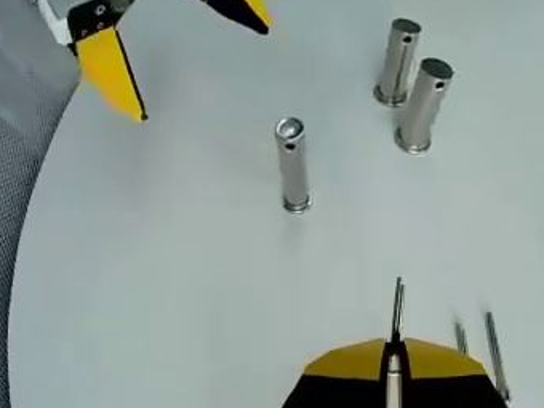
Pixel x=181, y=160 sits 8.9 in from the camera.
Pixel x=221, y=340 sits 6.6 in from the camera.
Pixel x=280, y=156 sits 6.3 in from the camera.
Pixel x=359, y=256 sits 7.1 in from the camera.
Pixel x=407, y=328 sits 6.2 in from the camera.
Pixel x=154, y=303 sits 7.1 in from the camera.
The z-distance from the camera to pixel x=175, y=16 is 13.2 in.
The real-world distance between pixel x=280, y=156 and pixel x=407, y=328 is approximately 4.3 in.
